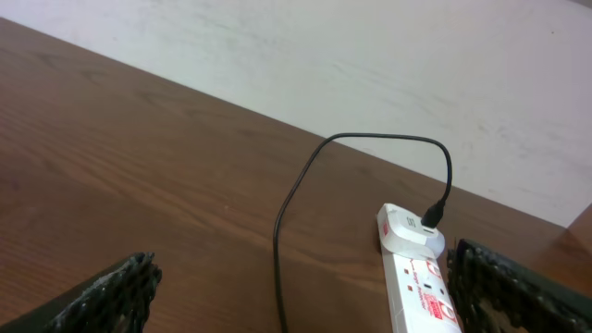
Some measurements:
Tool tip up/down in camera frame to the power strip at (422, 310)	Down.
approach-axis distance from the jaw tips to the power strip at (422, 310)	12.8 centimetres.
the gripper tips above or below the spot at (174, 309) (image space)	Above.
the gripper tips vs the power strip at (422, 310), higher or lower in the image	Higher.
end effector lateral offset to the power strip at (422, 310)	Right: 12.1 centimetres.
